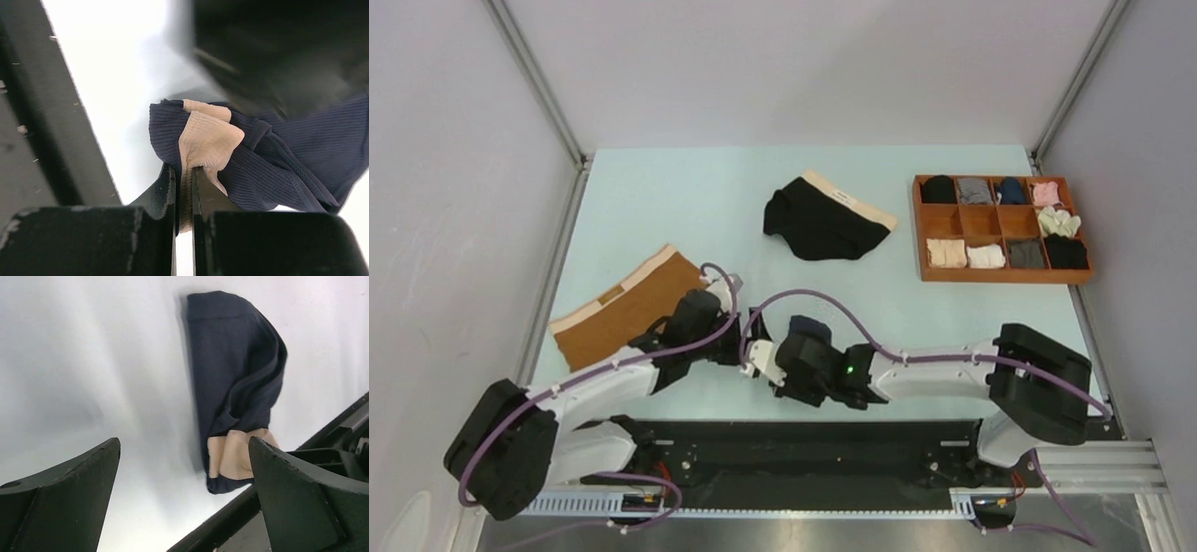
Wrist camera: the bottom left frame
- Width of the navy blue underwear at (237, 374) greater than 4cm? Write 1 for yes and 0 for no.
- 1
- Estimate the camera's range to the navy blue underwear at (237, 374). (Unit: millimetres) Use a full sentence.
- From where the picture was taken, the navy blue underwear at (237, 374) is about 208mm away.
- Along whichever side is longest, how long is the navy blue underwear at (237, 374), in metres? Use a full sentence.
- The overall length of the navy blue underwear at (237, 374) works out to 0.167m.
